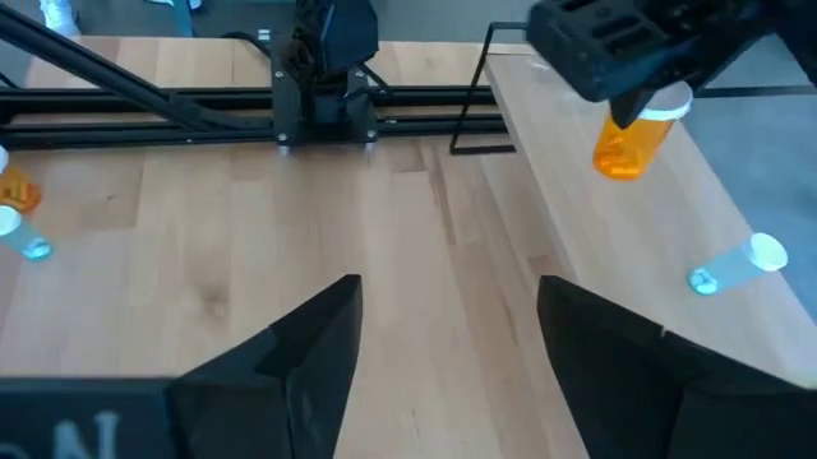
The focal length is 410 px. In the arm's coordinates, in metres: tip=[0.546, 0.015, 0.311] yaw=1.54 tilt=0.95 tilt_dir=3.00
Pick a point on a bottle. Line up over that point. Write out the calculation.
Bottle: at (628, 145)
Going straight down, the gripper lands at: (370, 436)
Offset right in the image: about 0.159 m
Offset up in the image: about 0.161 m
Image right, in the arm's axes = (cos(yaw), sin(yaw)) = (cos(1.54), sin(1.54)) = (0.031, 1.000)
Image up, in the arm's axes = (-sin(yaw), cos(yaw)) = (-1.000, 0.031)
Move = offset right * image right + offset up * image up = 0.159 * (0.031, 1.000) + 0.161 * (-1.000, 0.031) = (-0.156, 0.164) m
New position = tip + move = (0.546, 0.015) + (-0.156, 0.164) = (0.390, 0.179) m
Distance to move = sqrt((-0.156)^2 + 0.164^2) = 0.226 m
Already lined up (within 0.02 m)? 0.226 >= 0.02, so no
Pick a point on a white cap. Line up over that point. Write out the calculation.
White cap: at (668, 107)
Going straight down, the gripper lands at: (370, 436)
Offset right in the image: about 0.160 m
Offset up in the image: about 0.157 m
Image right, in the arm's axes = (cos(yaw), sin(yaw)) = (cos(1.54), sin(1.54)) = (0.031, 1.000)
Image up, in the arm's axes = (-sin(yaw), cos(yaw)) = (-1.000, 0.031)
Move = offset right * image right + offset up * image up = 0.160 * (0.031, 1.000) + 0.157 * (-1.000, 0.031) = (-0.152, 0.165) m
New position = tip + move = (0.546, 0.015) + (-0.152, 0.165) = (0.394, 0.180) m
Distance to move = sqrt((-0.152)^2 + 0.165^2) = 0.224 m
Already lined up (within 0.02 m)? 0.224 >= 0.02, so no
